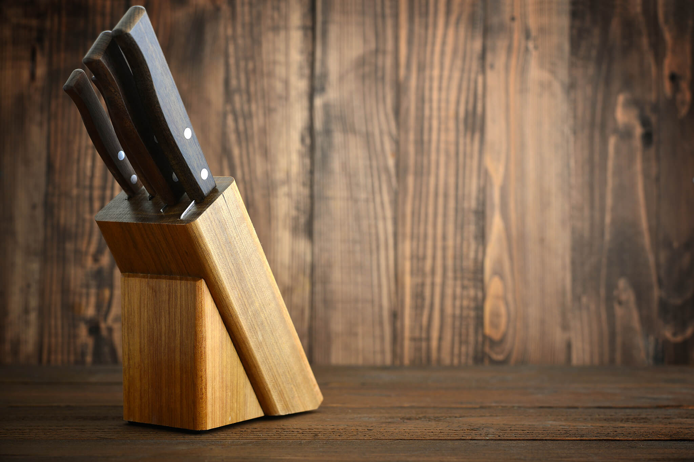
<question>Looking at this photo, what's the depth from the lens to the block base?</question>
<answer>57.7 centimetres</answer>
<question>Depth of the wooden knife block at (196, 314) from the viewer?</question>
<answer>57.0 centimetres</answer>
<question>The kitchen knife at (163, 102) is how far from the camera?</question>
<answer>52.9 centimetres</answer>
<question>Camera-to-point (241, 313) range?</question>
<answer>59.1 centimetres</answer>
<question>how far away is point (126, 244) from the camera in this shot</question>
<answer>58.7 centimetres</answer>
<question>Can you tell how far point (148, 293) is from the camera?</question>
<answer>59.1 centimetres</answer>
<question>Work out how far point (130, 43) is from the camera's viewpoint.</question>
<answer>50.1 centimetres</answer>
